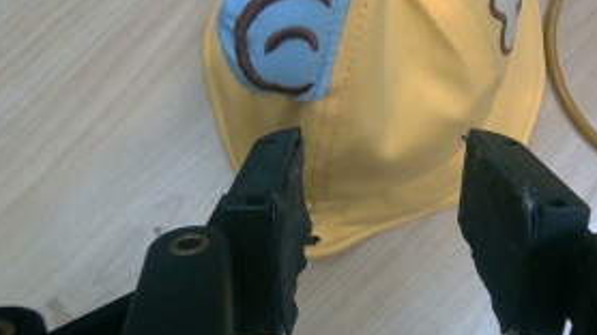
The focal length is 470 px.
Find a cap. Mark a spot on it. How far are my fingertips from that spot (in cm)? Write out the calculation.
Where the fingertips would meet: pixel (381, 183), depth ≈ 11.4 cm
Cap: pixel (374, 48), depth ≈ 15.5 cm
Forward = object depth − fingertip depth = 15.5 − 11.4 = 4.1 cm
Right of the fingertips ≈ 0.1 cm
Down from the fingertips ≈ -4.2 cm
Distance = √(forward² + right² + down²) = √(4.1² + 0.1² + (-4.2)²) = 5.9 cm
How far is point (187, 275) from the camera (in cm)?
6.4
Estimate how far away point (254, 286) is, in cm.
7.8
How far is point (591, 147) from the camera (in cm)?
24.4
